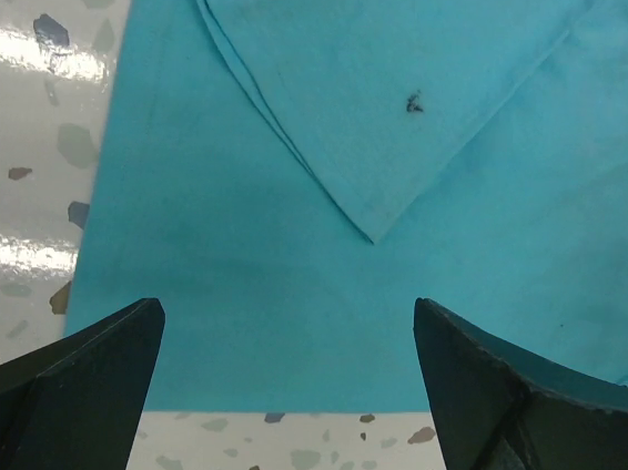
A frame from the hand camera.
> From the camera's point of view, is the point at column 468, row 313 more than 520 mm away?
no
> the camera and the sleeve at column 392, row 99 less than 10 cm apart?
no
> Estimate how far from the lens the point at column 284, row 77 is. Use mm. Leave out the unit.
209
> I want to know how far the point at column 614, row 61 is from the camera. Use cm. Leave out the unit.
27.8
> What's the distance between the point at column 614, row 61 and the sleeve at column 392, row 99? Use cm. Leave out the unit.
16.4
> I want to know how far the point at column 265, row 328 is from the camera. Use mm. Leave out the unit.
233
